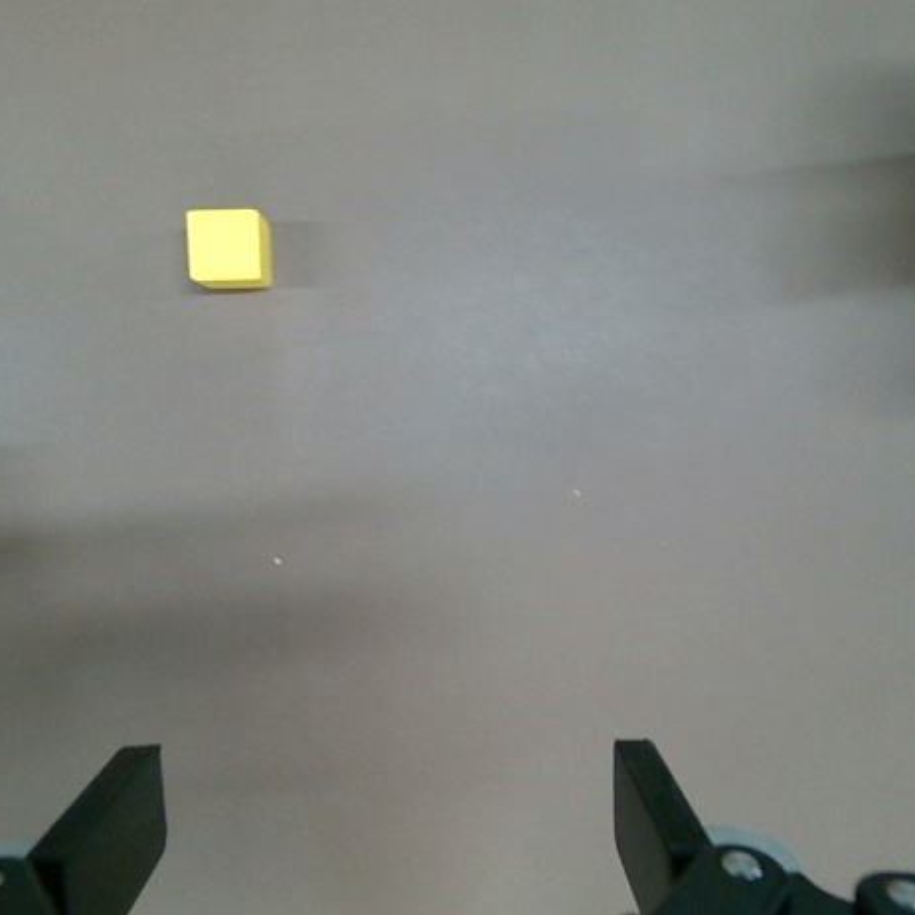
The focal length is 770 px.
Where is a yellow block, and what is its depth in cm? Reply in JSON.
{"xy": [230, 242], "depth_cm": 53.4}
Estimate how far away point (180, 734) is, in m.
0.623
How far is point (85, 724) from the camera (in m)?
0.621
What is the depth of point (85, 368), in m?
0.591
